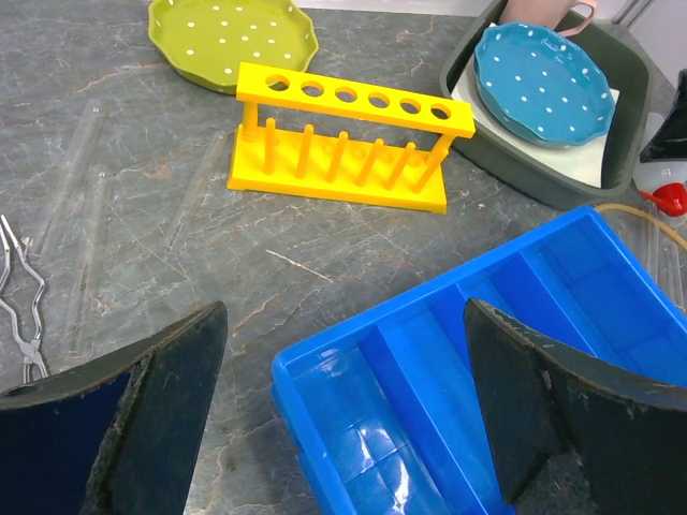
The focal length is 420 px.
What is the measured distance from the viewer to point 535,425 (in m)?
0.093

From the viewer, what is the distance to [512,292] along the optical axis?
41.6 centimetres

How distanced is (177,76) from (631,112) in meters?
0.590

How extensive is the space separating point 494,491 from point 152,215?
38.5cm

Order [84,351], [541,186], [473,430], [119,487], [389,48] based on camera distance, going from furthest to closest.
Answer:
[389,48], [541,186], [473,430], [84,351], [119,487]

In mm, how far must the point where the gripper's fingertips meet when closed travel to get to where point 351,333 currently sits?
147

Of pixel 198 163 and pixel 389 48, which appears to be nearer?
pixel 198 163

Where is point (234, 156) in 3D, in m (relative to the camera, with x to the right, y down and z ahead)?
(-0.117, -0.105, 0.427)

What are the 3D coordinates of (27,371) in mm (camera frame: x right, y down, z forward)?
(-240, 84, 309)

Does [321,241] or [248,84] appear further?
[321,241]

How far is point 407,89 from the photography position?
1.822 feet

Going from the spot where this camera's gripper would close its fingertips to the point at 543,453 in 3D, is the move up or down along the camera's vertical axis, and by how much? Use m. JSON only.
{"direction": "down", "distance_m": 0.023}

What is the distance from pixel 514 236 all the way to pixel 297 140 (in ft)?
0.880

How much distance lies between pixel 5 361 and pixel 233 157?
25.7cm

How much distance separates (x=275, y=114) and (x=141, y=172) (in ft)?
0.529

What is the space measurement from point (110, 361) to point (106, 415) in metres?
0.020

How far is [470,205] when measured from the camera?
488mm

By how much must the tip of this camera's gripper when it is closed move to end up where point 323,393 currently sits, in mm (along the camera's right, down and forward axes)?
(-20, 92, 198)

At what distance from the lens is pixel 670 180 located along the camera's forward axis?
52.9cm

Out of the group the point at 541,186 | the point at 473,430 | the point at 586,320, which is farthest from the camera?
the point at 541,186

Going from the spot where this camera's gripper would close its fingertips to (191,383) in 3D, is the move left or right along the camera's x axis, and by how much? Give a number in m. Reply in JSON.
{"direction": "left", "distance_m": 0.042}

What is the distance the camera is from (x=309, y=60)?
0.502 meters

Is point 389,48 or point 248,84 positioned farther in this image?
point 389,48

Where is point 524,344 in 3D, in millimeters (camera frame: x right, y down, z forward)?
(42, 21, 100)

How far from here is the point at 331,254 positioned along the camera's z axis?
16.34 inches

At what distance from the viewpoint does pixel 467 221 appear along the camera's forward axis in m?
0.475

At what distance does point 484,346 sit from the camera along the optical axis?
127 millimetres
